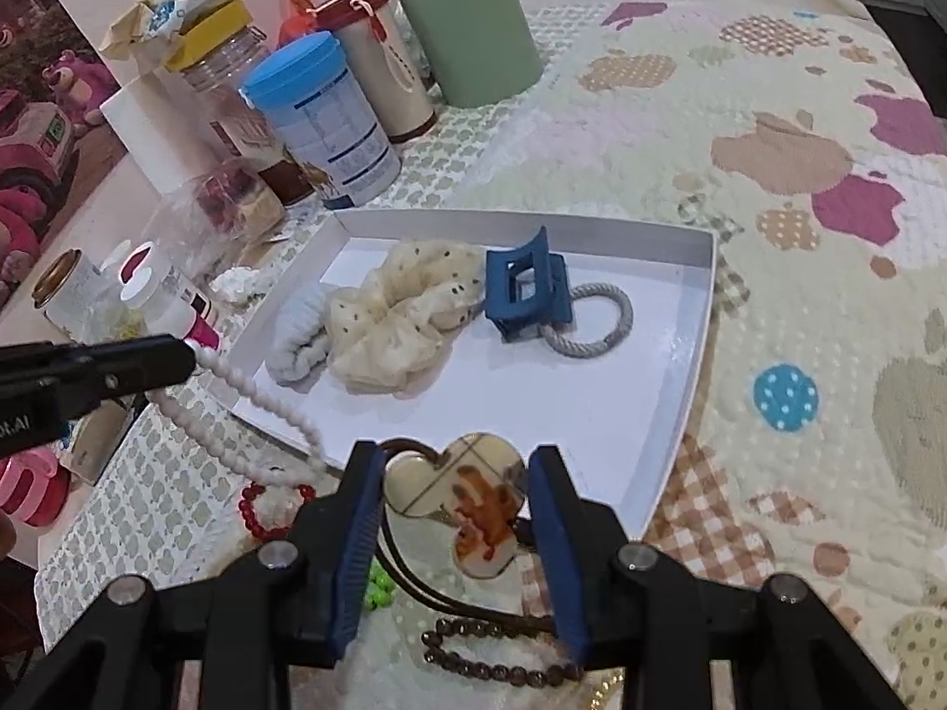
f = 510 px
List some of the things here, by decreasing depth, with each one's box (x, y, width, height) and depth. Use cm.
white can with blue lid: [239, 33, 161, 176]; 42.3 cm
blue hair claw clip: [485, 227, 87, 115]; 34.6 cm
cream fabric scrunchie: [327, 239, 159, 153]; 34.0 cm
grey hair tie: [540, 282, 94, 76]; 30.5 cm
white shallow box: [228, 209, 488, 329]; 27.1 cm
dark brown bead bracelet: [421, 618, 162, 70]; 19.5 cm

